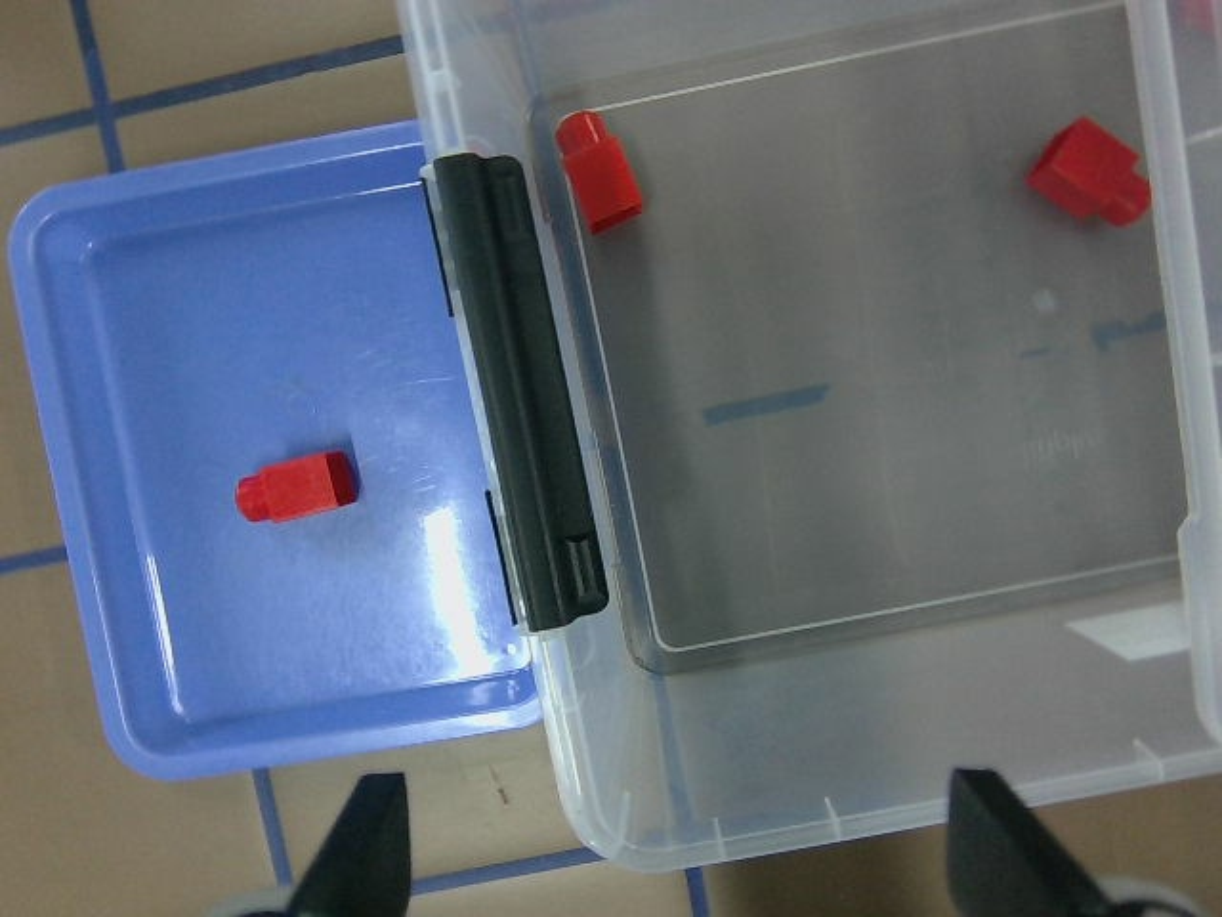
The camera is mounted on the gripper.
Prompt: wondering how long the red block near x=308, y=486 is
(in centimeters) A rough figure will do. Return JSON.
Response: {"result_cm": 6}

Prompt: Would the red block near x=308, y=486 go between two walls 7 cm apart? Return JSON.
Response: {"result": true}

